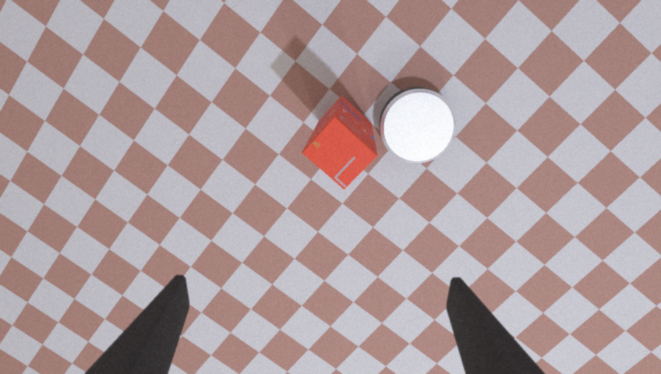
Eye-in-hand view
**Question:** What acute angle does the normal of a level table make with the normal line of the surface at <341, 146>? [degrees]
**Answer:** 0°

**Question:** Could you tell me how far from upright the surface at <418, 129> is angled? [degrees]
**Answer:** 90°

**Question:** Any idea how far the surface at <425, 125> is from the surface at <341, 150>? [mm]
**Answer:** 164 mm

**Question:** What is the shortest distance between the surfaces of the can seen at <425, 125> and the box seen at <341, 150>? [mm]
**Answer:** 9 mm

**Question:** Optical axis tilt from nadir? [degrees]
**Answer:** 18°

